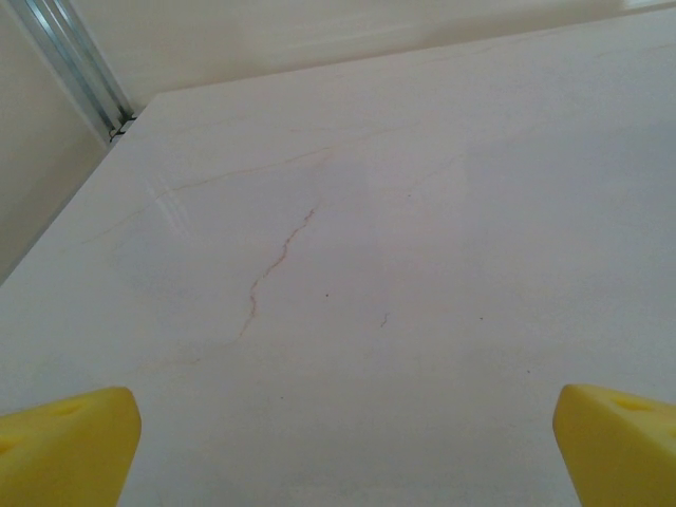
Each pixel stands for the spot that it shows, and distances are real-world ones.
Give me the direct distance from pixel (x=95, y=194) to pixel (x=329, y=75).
22.9 cm
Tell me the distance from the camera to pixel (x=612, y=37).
33.6 cm
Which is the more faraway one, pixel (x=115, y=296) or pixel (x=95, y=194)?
Pixel (x=95, y=194)
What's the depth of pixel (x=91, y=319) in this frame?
23.1 cm
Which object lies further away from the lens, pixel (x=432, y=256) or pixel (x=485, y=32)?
Pixel (x=485, y=32)
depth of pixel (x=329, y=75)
39.1 cm
